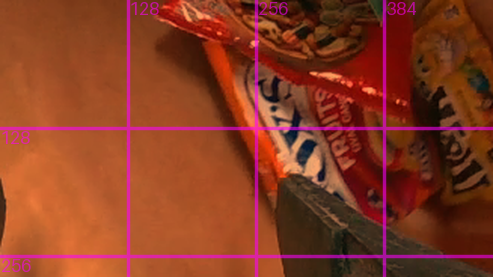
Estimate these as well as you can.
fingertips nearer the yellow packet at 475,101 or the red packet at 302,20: The red packet
